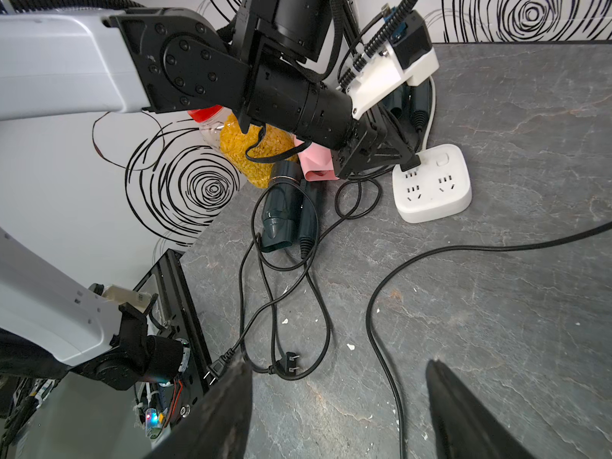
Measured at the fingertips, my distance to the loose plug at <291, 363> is 11.3 inches.
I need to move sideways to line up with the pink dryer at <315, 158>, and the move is 1.8 inches left.
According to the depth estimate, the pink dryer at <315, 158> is 18.0 inches from the camera.
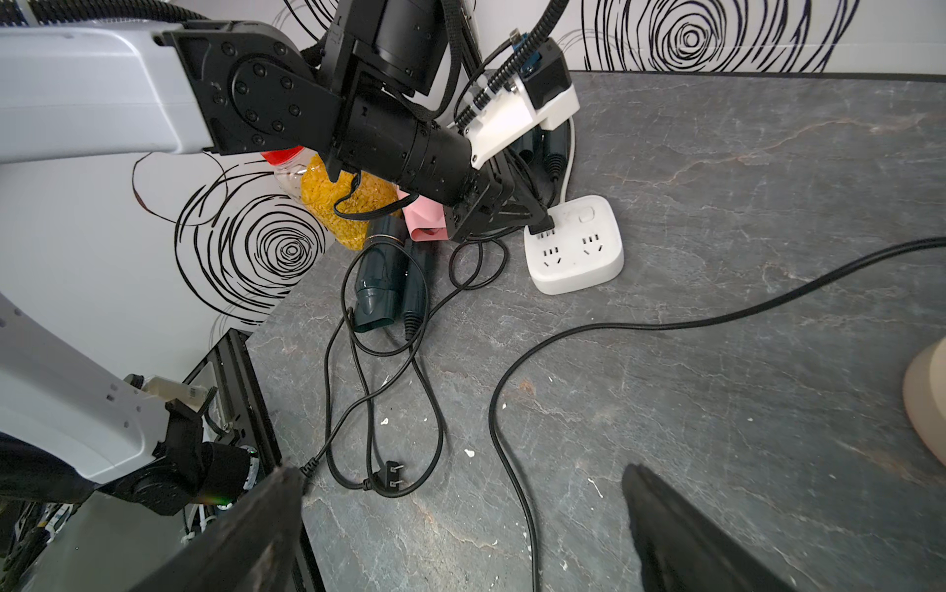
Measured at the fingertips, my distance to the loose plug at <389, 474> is 11.5 inches.
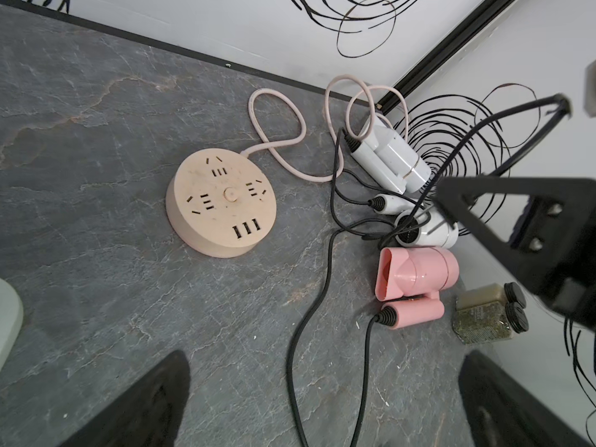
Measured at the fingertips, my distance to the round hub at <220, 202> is 8.8 inches.
